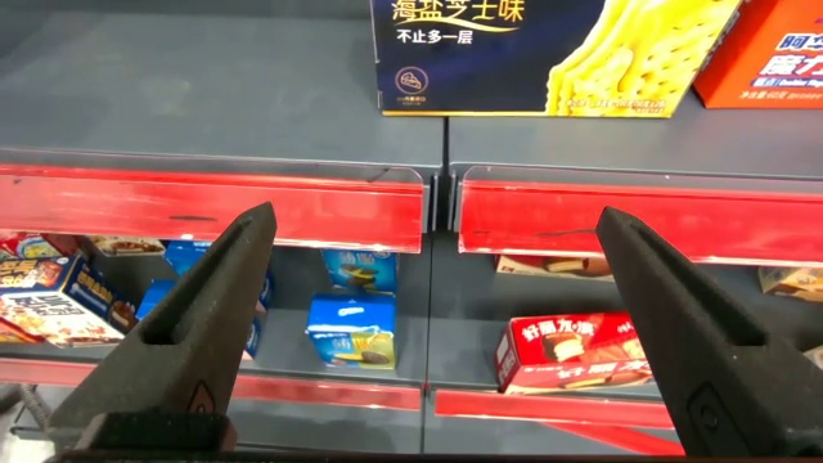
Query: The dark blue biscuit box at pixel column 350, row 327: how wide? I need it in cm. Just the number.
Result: 9.9
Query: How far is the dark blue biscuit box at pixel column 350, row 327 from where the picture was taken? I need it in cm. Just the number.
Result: 47.1
